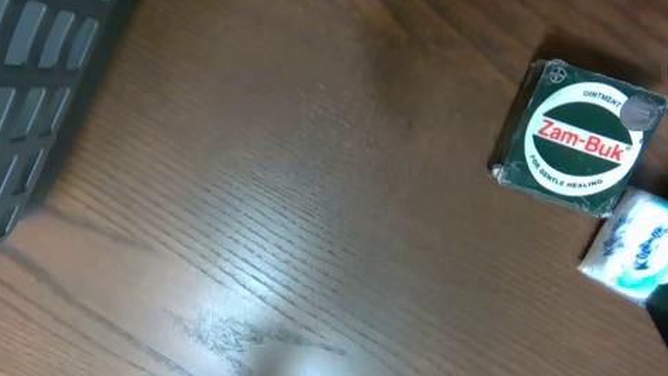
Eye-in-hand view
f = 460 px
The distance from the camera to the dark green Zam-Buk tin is 22.6 centimeters.
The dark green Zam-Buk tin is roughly 6.5 centimeters across.
